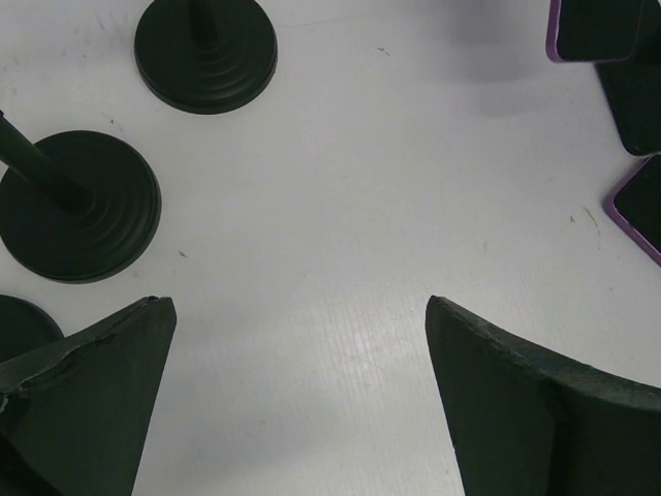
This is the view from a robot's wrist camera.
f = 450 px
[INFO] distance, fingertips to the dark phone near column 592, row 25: 29 cm
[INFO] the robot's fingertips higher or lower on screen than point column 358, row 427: higher
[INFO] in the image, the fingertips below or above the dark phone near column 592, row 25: below
